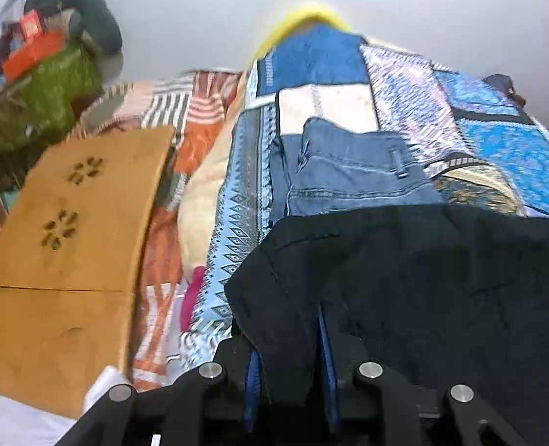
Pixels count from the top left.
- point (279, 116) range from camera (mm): 455
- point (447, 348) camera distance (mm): 137
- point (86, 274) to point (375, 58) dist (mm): 609
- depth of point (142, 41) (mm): 1094
